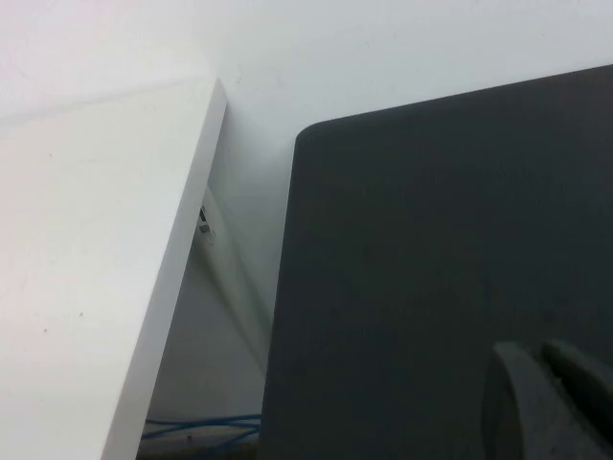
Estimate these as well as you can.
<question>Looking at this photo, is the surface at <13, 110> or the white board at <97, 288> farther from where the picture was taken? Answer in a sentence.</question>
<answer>Depth comparison of the surface at <13, 110> and the white board at <97, 288>: the farther is the surface at <13, 110>.</answer>
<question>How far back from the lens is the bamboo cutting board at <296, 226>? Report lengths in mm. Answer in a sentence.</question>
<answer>No bamboo cutting board in view, so I can't say.</answer>
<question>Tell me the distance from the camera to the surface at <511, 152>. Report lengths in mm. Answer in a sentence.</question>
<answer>The surface at <511, 152> has a depth from the camera of 551 millimetres.</answer>
